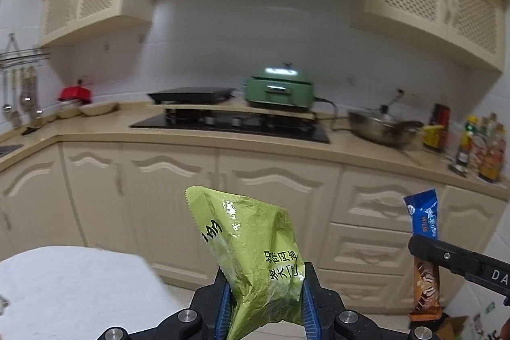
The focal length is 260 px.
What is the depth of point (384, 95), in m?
1.18
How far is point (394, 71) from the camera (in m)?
1.10
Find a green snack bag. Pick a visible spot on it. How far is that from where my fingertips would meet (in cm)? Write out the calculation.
Where the fingertips would meet: at (265, 272), depth ≈ 13.1 cm
Green snack bag: at (249, 236), depth ≈ 9.7 cm
Ahead = object depth - fingertip depth = 9.7 - 13.1 = -3.4 cm
Right of the fingertips ≈ -0.6 cm
Down from the fingertips ≈ -2.3 cm
Distance = sqrt(ahead^2 + right^2 + down^2) = sqrt((-3.4)^2 + (-0.6)^2 + (-2.3)^2) = 4.1 cm
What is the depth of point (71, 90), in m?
1.15
